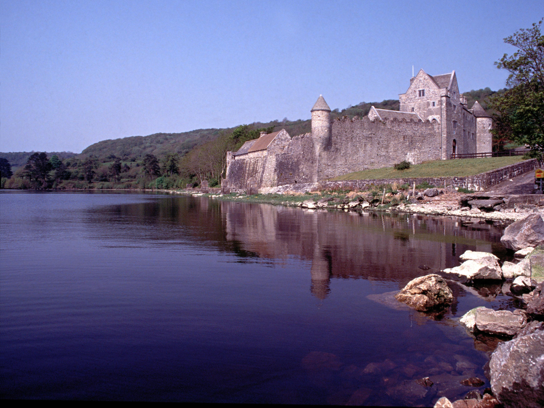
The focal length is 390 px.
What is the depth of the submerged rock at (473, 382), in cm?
432.0
